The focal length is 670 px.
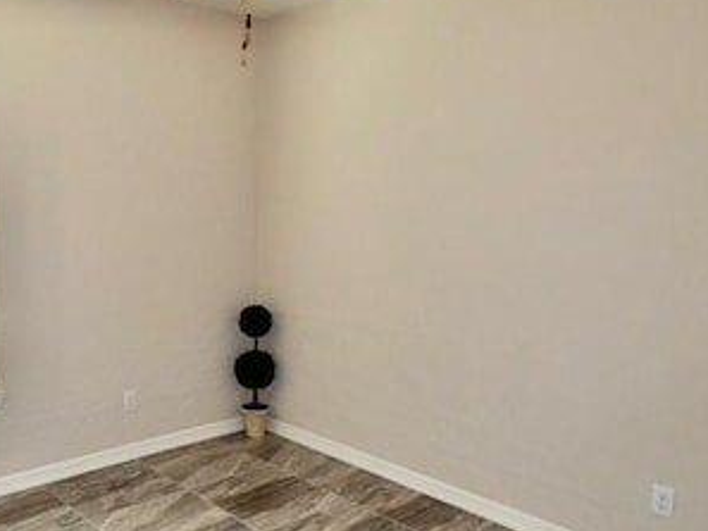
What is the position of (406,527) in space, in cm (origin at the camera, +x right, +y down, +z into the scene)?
(22, 126, 335)

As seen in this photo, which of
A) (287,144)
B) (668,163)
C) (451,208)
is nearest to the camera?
(668,163)

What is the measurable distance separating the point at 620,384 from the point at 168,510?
7.02ft

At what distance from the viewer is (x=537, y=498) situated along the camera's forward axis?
339cm

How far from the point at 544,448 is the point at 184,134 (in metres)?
2.53

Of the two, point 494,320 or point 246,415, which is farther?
point 246,415

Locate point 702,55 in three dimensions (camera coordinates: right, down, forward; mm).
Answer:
(1234, -775, 2898)

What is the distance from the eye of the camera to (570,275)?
324 cm

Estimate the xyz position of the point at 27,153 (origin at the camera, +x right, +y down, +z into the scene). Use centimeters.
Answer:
(-166, -58, 317)

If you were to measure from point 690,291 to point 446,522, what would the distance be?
1.50 meters

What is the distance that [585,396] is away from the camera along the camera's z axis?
10.6 ft

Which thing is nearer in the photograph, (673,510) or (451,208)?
(673,510)

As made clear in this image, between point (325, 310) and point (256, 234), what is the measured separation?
2.36 feet

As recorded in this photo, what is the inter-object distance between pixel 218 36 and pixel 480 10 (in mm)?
1550

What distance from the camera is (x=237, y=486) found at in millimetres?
3602

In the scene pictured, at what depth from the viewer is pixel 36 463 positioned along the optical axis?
131 inches

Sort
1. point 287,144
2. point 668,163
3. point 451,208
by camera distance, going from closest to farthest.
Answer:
point 668,163 < point 451,208 < point 287,144

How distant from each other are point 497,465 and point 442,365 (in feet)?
1.78

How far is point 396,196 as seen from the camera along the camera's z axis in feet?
12.4

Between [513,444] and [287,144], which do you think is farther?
[287,144]

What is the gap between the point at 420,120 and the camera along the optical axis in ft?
12.0

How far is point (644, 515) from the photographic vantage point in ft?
10.2

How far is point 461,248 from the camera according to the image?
3567 millimetres
